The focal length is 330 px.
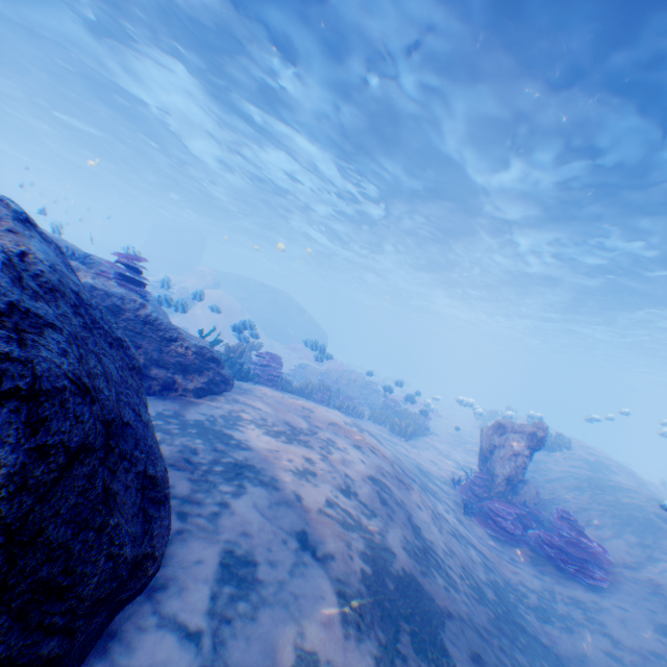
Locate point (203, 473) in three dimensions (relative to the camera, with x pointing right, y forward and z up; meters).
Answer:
(-1.48, 3.80, -1.60)

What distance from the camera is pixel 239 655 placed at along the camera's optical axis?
2.28 m

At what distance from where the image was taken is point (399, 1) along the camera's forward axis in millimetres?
9109

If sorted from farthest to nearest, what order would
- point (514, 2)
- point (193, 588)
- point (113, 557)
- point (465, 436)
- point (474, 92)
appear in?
point (465, 436) > point (474, 92) > point (514, 2) > point (193, 588) > point (113, 557)

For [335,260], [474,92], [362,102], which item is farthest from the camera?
[335,260]

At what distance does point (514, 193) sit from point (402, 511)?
16304mm

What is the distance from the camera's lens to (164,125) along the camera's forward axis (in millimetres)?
21016

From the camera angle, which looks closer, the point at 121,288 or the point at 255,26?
the point at 121,288

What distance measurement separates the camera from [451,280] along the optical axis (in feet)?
113

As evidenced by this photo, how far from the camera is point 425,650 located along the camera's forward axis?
9.89 ft

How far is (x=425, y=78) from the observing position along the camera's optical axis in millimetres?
11281

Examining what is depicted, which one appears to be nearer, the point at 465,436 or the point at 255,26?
the point at 255,26

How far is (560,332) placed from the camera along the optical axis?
41.8 m

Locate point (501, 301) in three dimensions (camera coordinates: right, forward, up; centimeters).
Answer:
(1828, 3622, 345)

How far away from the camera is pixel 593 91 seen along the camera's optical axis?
32.2ft

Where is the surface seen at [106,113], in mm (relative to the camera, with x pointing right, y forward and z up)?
(-14911, 21938, 14499)

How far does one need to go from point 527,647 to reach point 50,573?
19.6ft

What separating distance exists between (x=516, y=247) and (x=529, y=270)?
421cm

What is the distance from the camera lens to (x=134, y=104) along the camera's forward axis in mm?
19594

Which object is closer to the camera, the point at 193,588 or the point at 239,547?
the point at 193,588

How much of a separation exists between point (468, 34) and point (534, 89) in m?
2.75

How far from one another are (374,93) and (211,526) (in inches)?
581

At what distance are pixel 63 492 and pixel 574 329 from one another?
4640 cm
